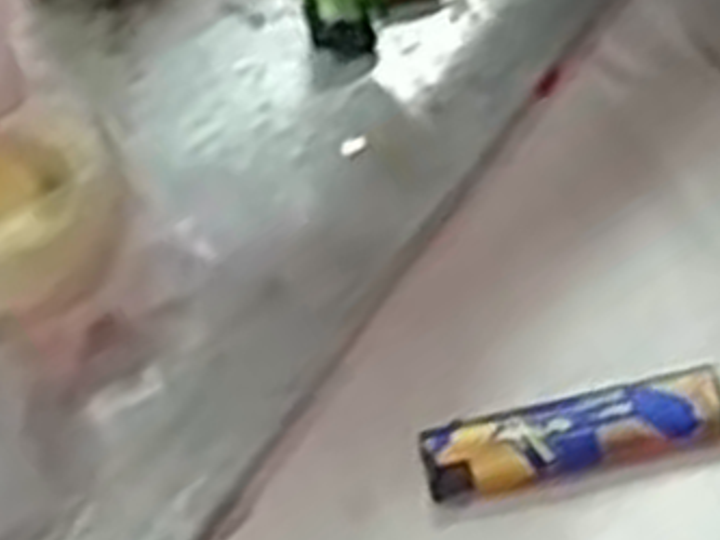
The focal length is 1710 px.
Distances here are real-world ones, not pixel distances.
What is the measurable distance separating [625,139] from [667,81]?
22 mm

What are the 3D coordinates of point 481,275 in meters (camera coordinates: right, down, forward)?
(0.033, 0.001, 0.469)

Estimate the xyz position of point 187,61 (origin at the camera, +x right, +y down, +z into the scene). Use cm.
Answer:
(-4.9, -5.9, 49.3)

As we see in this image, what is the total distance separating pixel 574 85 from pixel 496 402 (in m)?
0.100

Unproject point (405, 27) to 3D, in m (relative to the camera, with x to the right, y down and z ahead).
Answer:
(0.013, -0.070, 0.497)

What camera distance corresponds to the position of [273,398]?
0.455 metres

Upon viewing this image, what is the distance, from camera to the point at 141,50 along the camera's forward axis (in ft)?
1.635

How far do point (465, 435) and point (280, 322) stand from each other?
6.0 cm

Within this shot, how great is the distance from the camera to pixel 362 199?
474 mm

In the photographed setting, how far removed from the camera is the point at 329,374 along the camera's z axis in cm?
45.9

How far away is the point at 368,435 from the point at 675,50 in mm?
146

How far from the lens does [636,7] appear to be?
50.1cm

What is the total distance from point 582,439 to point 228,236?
111 mm

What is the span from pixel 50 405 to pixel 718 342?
17.7 cm

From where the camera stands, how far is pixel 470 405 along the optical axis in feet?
1.495

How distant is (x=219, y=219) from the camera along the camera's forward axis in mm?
471

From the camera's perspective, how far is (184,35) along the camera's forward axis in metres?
0.499

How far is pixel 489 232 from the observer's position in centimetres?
47.6
